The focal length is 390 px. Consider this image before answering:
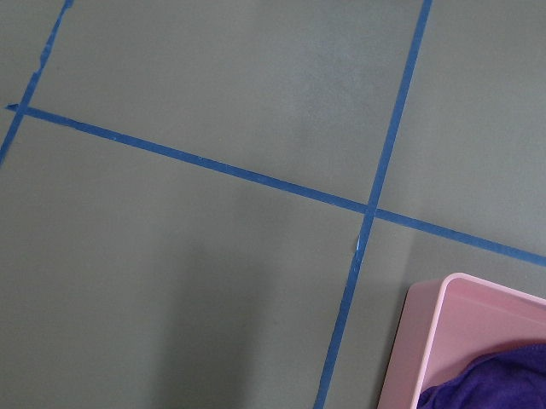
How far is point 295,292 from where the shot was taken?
1.319 feet

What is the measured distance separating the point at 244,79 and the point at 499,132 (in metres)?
0.28

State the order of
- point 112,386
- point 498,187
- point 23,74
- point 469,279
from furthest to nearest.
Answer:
1. point 23,74
2. point 498,187
3. point 112,386
4. point 469,279

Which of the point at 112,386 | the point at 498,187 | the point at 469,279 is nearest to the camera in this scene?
the point at 469,279

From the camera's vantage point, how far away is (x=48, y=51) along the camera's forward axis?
1.474 ft

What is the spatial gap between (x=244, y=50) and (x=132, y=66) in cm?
12.7

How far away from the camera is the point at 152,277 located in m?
0.41

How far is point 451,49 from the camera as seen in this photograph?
1.457 feet

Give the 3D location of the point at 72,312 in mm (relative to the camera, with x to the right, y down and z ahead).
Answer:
(-204, 111, 399)

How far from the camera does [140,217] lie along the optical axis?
0.42m

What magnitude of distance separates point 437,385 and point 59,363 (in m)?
0.37

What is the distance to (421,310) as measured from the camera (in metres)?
0.34

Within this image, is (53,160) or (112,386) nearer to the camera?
(112,386)

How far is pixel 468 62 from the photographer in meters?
0.44

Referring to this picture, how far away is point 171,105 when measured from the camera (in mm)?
437

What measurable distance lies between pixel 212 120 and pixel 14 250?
0.812ft

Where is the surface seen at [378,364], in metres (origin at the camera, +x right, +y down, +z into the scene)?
(0.103, 0.160, 0.390)

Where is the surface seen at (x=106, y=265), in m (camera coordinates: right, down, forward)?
(-0.173, 0.064, 0.407)

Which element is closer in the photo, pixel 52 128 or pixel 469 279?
pixel 469 279

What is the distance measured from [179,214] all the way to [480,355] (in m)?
0.33

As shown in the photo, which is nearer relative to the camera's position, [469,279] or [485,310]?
[469,279]

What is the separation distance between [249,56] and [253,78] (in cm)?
2.7

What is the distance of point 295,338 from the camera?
0.39 m
